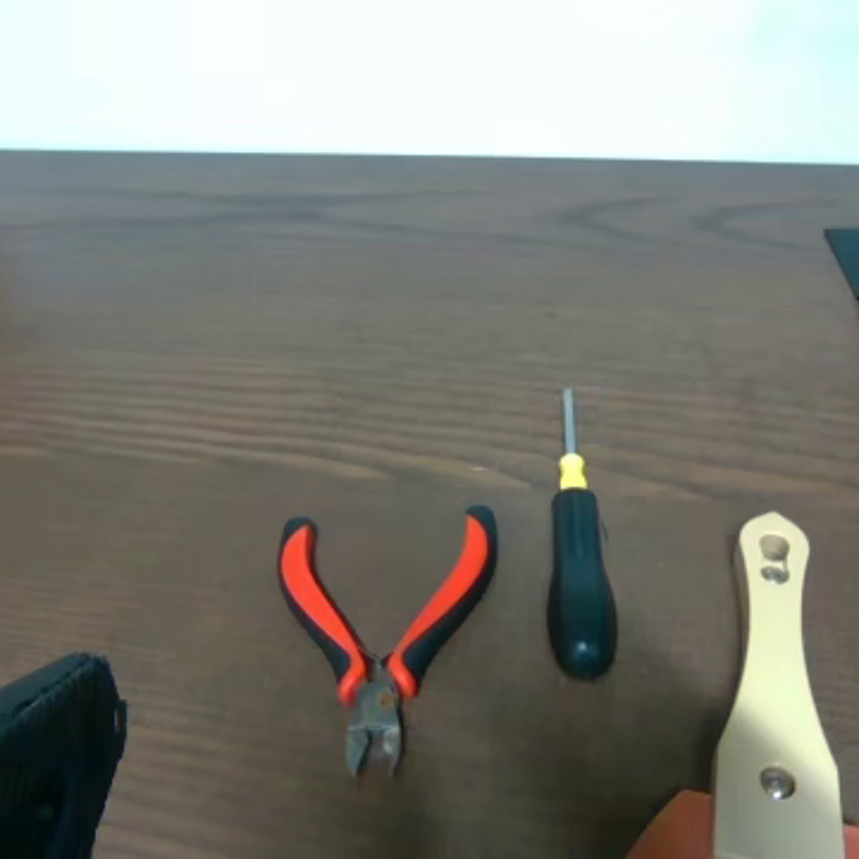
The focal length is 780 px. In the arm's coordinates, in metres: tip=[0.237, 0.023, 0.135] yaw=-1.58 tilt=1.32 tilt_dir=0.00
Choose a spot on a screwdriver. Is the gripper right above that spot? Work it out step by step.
Screwdriver: pixel (581, 604)
Going straight down, the gripper lands: below the image
Error right in the image ~ 0.025 m
Error up in the image ~ 0.113 m
Image right, in the arm's axes = (cos(yaw), sin(yaw)) = (cos(-1.58), sin(-1.58)) = (-0.009, -1.000)
Image up, in the arm's axes = (-sin(yaw), cos(yaw)) = (1.000, -0.009)
Move = error right * image right + error up * image up = 0.025 * (-0.009, -1.000) + 0.113 * (1.000, -0.009) = (0.113, -0.026) m
Goal = tip + move = (0.237, 0.023) + (0.113, -0.026) = (0.350, -0.003) m
Distance to move = sqrt(0.113**2 + (-0.026)**2) = 0.116 m
Lined up (within 0.02 m)? 0.116 >= 0.02, so no
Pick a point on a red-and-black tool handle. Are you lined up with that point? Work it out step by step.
Red-and-black tool handle: pixel (464, 585)
Going straight down, the gripper lands: below the image
Error right in the image ~ -0.016 m
Error up in the image ~ 0.128 m
Image right, in the arm's axes = (cos(yaw), sin(yaw)) = (cos(-1.58), sin(-1.58)) = (-0.009, -1.000)
Image up, in the arm's axes = (-sin(yaw), cos(yaw)) = (1.000, -0.009)
Move = error right * image right + error up * image up = -0.016 * (-0.009, -1.000) + 0.128 * (1.000, -0.009) = (0.128, 0.015) m
Goal = tip + move = (0.237, 0.023) + (0.128, 0.015) = (0.365, 0.038) m
Distance to move = sqrt(0.128**2 + 0.015**2) = 0.129 m
Lined up (within 0.02 m)? 0.129 >= 0.02, so no
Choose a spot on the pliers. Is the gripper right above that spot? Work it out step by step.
Pliers: pixel (375, 681)
Going straight down, the gripper lands: below the image
Error right in the image ~ -0.044 m
Error up in the image ~ 0.091 m
Image right, in the arm's axes = (cos(yaw), sin(yaw)) = (cos(-1.58), sin(-1.58)) = (-0.009, -1.000)
Image up, in the arm's axes = (-sin(yaw), cos(yaw)) = (1.000, -0.009)
Move = error right * image right + error up * image up = -0.044 * (-0.009, -1.000) + 0.091 * (1.000, -0.009) = (0.091, 0.043) m
Goal = tip + move = (0.237, 0.023) + (0.091, 0.043) = (0.328, 0.066) m
Distance to move = sqrt(0.091**2 + 0.043**2) = 0.101 m
Lined up (within 0.02 m)? 0.101 >= 0.02, so no
